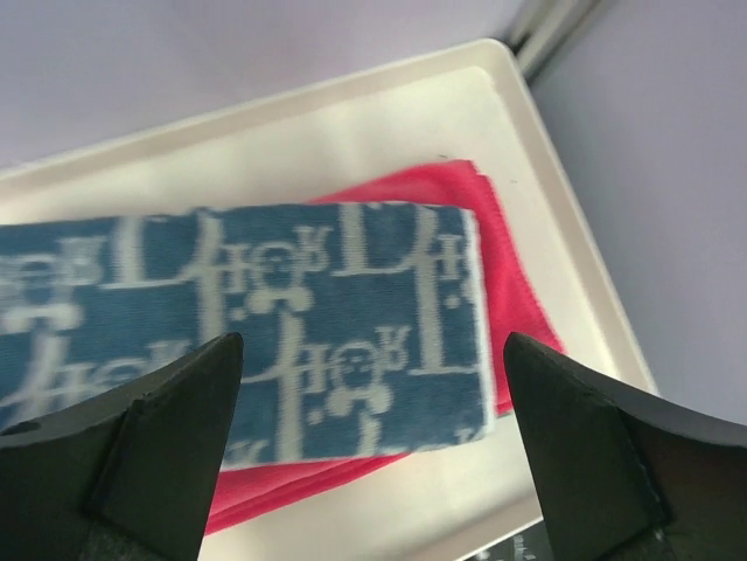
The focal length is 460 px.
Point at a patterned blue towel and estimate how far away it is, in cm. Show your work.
Location: (354, 303)
Endpoints: (236, 208), (250, 464)
Apparent size = √((250 - 236)² + (464 - 208)²) = 256 px
Actual size ≈ 12.7 cm
Distance from the camera = focal length · actual size / apparent size = 460 · 12.7 / 256 = 22.8 cm
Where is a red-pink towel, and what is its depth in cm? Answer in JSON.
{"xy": [248, 493], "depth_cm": 22.6}
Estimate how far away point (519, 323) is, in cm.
25.2
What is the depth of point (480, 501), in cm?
27.5
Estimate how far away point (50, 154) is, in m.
0.247
